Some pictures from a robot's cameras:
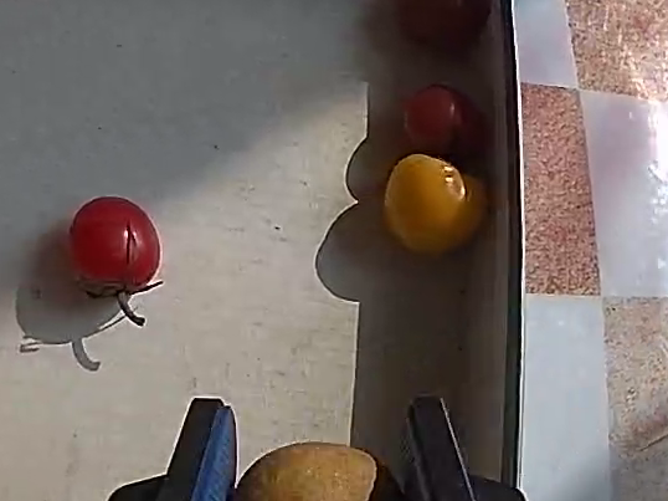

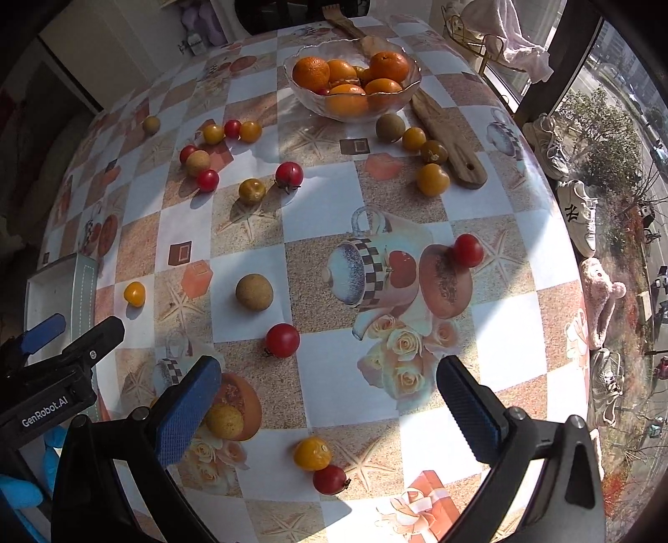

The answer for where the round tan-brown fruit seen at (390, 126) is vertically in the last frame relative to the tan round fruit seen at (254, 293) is up.
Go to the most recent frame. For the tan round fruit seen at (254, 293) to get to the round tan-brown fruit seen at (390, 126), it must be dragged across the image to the right.
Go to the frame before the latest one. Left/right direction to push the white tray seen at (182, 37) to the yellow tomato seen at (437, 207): right.
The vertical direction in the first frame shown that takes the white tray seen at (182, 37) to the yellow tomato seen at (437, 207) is down.
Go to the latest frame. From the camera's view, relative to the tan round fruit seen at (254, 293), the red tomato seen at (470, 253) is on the right.
